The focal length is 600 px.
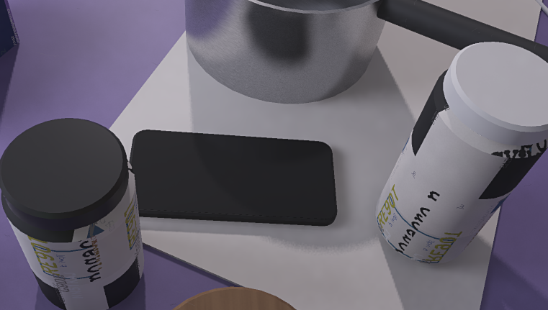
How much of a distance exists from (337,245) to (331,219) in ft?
0.06

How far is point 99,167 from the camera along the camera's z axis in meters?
0.29

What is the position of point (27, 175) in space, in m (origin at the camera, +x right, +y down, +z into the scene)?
(-0.114, 0.009, 0.279)

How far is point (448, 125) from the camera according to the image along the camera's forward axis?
1.020ft

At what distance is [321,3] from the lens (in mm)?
550

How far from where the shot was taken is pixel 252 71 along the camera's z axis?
0.45 m

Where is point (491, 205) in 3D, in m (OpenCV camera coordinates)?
(0.126, 0.029, 0.344)

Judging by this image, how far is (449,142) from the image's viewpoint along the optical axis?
0.31 meters

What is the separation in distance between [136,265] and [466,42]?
0.26 m

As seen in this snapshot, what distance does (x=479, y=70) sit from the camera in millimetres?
310

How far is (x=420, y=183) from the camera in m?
0.35

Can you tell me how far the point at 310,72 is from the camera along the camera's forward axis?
0.45 m

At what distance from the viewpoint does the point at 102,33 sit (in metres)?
0.50

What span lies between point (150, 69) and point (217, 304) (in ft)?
0.90

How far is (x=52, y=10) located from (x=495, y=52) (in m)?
0.37

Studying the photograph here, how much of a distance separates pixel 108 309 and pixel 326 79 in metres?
0.23

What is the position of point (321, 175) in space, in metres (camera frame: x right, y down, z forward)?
(0.034, 0.015, 0.431)
